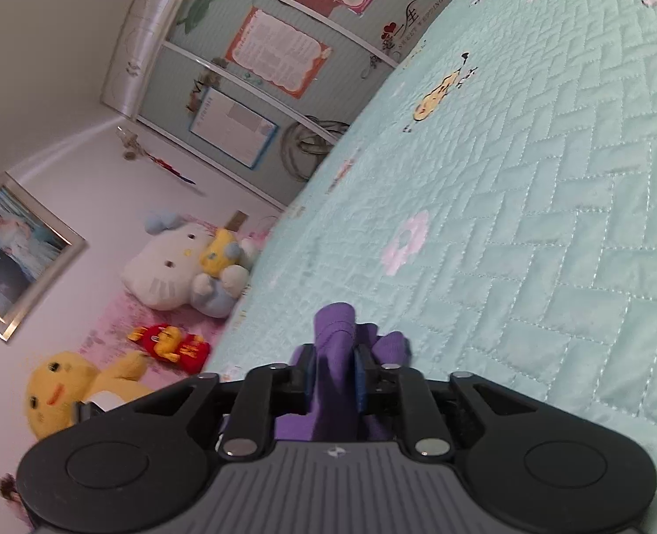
- Determine whether point (x=376, y=138) is positioned farther from the camera than the bedspread @ (x=534, y=208). Answer yes or no.
- Yes.
- Estimate the true distance between the bedspread @ (x=534, y=208) and point (x=230, y=257). I need it in feet.
- About 4.2 feet.
- Distance from point (x=376, y=138) to point (x=167, y=179)? I need it in feet.
- About 6.6 feet.
